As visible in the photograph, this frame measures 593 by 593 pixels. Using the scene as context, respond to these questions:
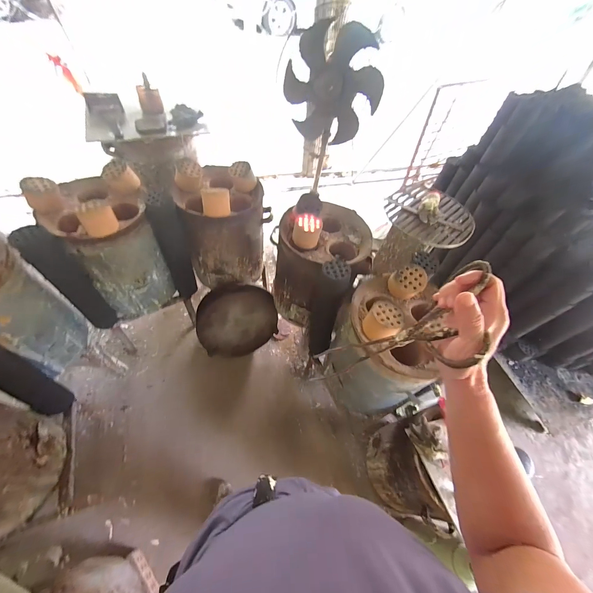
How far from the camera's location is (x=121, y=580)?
2.850ft

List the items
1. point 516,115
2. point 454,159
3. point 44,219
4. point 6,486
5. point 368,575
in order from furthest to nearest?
point 454,159
point 516,115
point 44,219
point 6,486
point 368,575

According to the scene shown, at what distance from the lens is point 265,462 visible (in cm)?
130.8

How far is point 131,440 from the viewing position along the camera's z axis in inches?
50.76

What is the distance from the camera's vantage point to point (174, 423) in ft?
4.510

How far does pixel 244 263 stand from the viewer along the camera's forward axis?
1.307 metres

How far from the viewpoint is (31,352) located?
0.952 meters

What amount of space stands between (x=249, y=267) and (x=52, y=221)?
0.759m

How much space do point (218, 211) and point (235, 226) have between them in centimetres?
9.2

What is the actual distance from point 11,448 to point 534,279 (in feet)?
7.255

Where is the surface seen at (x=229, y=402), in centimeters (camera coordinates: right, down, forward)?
(-35.8, 57.0, 144.2)

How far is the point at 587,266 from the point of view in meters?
1.208

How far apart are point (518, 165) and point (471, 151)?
335 millimetres

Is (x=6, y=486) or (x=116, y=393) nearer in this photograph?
(x=6, y=486)

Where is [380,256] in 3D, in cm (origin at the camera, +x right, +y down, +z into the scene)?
(42.7, -20.5, 136.7)

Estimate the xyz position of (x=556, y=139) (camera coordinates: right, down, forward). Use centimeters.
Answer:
(127.1, -76.5, 131.1)

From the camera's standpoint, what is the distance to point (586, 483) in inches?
54.66

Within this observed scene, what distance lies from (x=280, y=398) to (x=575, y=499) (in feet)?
5.259

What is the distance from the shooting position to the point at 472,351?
0.254 meters

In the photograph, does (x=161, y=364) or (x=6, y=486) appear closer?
(x=6, y=486)

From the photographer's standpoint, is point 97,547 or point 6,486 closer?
point 6,486

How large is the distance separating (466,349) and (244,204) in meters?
1.123

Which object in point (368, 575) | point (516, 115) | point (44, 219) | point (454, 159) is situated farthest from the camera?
point (454, 159)
